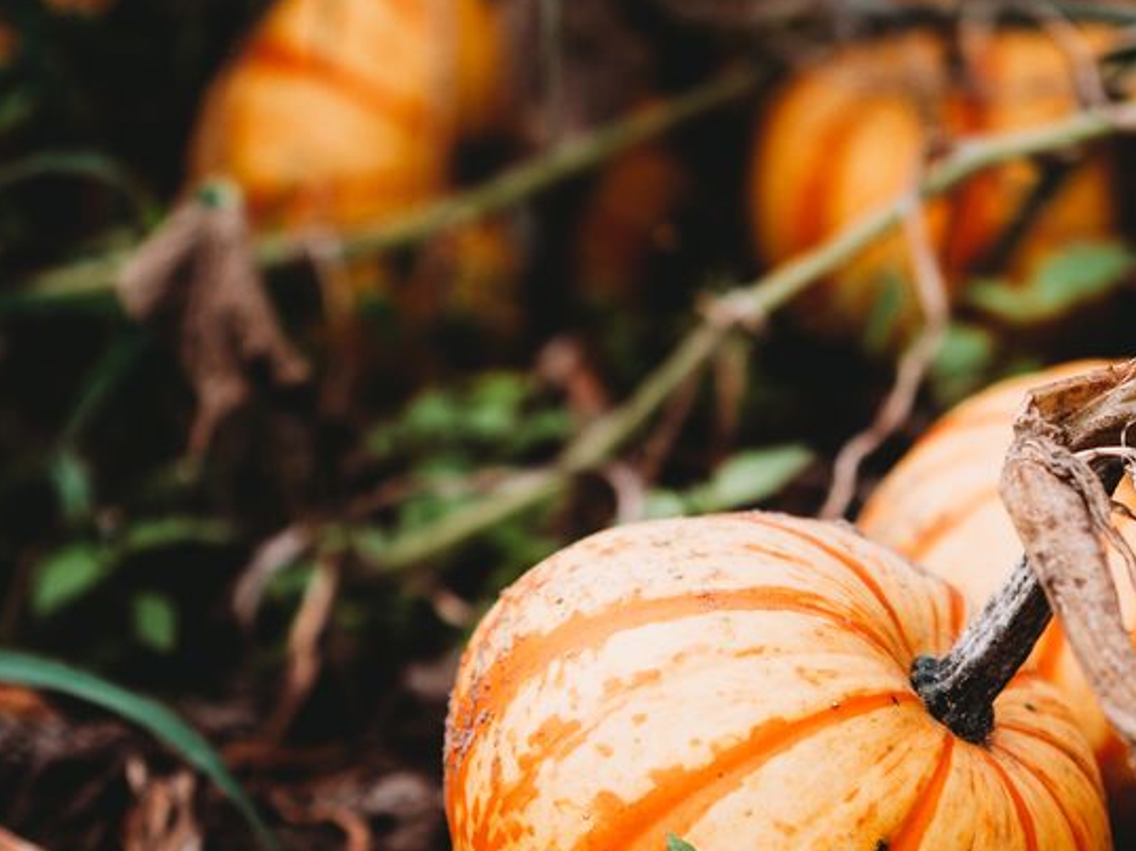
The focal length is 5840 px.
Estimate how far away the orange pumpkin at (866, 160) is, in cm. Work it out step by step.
Edges: (749, 188), (1114, 188)
True size ≈ 8.5 cm
Size in pixels = 1114 - 749 = 365 px
Distance = focal length * true size / size in pixels = 5840 * 8.5 / 365 = 136.0 cm
